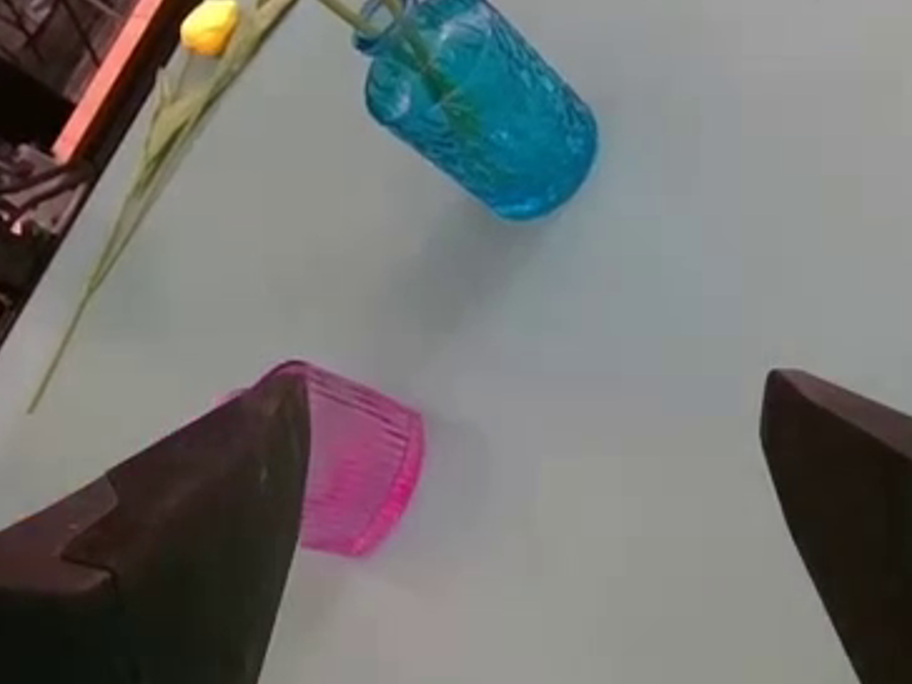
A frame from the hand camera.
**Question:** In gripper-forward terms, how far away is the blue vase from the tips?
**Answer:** 21.6 centimetres.

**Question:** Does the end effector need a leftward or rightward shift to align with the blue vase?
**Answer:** Left.

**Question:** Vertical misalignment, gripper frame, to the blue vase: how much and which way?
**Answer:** Up by 0.8 centimetres.

